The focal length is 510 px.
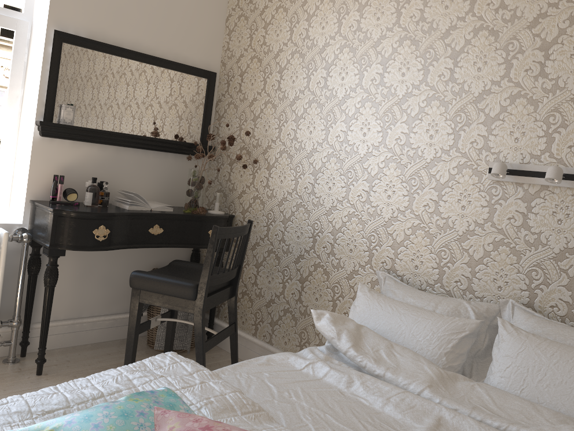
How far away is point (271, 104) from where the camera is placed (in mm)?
2999

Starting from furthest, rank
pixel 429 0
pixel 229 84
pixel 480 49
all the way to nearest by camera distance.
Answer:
pixel 229 84 → pixel 429 0 → pixel 480 49

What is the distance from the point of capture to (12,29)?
271 centimetres

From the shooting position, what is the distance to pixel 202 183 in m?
3.11

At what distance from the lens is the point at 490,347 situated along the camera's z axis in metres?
1.93

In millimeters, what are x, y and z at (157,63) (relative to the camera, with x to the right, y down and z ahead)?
(-795, -931, 3059)

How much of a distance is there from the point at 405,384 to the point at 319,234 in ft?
3.79

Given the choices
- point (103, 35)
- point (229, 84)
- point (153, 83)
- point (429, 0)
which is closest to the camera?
point (429, 0)

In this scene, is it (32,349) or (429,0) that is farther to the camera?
(32,349)

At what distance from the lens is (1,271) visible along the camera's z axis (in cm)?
252

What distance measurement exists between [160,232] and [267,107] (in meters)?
0.96

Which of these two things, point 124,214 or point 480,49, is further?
point 124,214

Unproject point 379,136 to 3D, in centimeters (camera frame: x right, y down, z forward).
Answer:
(44, -38, 243)

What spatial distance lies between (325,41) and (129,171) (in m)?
1.39

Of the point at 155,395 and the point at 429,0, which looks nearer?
the point at 155,395

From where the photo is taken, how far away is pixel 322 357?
184 centimetres

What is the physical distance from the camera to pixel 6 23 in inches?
106

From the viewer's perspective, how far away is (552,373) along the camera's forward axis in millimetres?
1564

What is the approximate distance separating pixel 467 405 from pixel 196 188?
2025 millimetres

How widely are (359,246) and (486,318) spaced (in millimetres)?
717

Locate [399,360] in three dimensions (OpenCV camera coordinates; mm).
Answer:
(375, 478, 1757)

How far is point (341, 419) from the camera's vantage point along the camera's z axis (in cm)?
146

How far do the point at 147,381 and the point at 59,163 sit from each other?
179 cm
